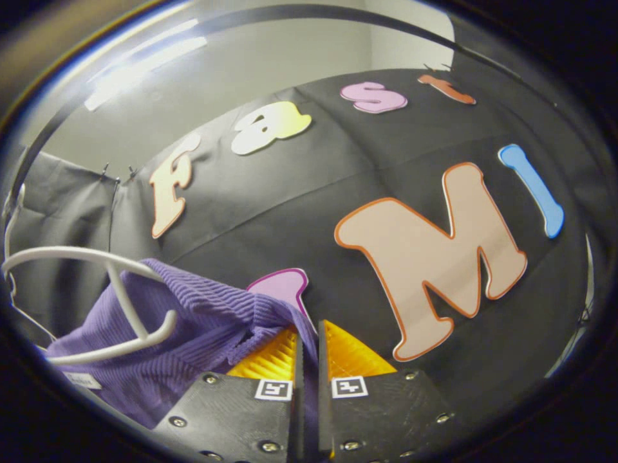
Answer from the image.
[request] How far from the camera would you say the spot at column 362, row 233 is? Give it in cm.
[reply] 30.7 centimeters
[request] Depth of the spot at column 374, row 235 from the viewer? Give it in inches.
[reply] 12.0 inches
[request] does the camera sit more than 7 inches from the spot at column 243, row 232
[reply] yes
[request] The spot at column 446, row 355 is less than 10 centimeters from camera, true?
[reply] no
